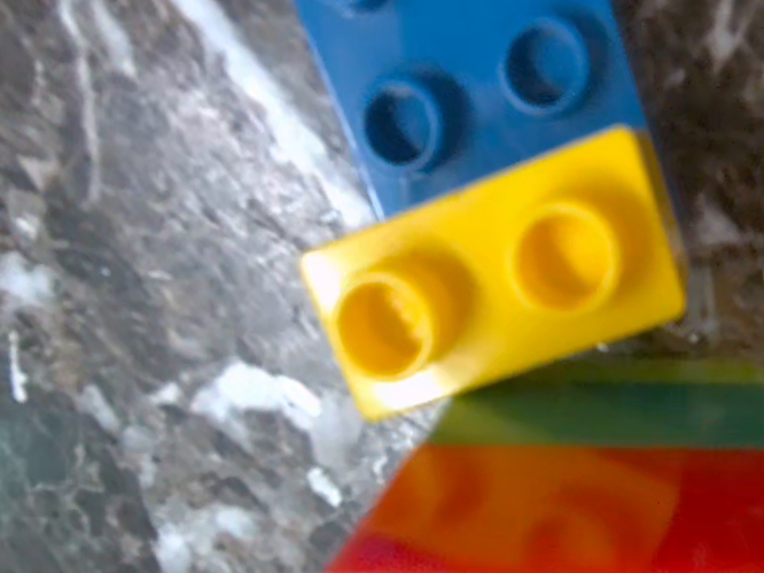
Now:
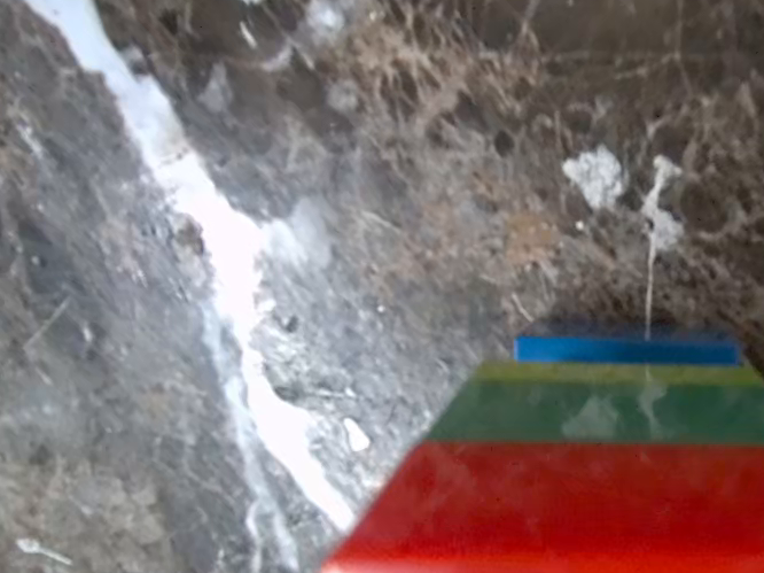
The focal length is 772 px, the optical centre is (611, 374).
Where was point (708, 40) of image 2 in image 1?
out of view
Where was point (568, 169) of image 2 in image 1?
out of view
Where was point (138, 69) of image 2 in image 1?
out of view
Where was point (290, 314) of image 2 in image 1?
out of view
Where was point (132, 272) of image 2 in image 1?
out of view
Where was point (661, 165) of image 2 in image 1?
out of view
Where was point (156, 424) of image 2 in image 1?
out of view
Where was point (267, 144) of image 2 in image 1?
out of view
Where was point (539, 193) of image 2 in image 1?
out of view
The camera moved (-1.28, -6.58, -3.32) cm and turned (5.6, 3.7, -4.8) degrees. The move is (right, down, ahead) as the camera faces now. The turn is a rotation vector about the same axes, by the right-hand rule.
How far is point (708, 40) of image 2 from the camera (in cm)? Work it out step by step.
Same point in image 1: out of view, so can't triangulate
Depth ≈ 11.9 cm
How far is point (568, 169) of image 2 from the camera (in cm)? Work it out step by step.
Same point in image 1: out of view, so can't triangulate
Depth ≈ 12.4 cm
